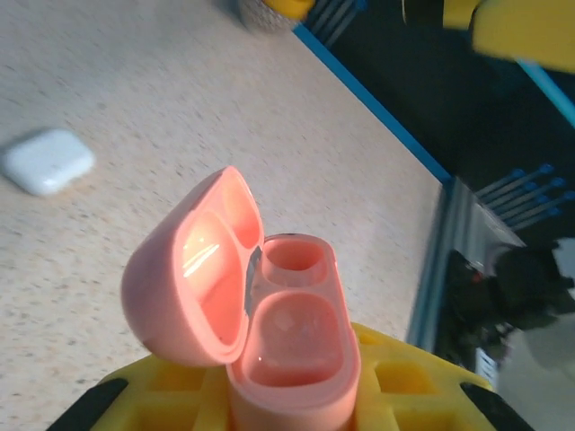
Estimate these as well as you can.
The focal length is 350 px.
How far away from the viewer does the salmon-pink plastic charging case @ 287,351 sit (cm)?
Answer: About 5.9 cm.
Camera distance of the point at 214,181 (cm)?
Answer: 7.3 cm.
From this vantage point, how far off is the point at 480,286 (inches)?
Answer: About 18.6 in from the camera.
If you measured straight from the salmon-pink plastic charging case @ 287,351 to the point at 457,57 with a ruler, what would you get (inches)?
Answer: approx 26.3 in
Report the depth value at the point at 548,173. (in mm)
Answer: 632 mm from the camera.
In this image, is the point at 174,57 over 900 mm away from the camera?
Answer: No.
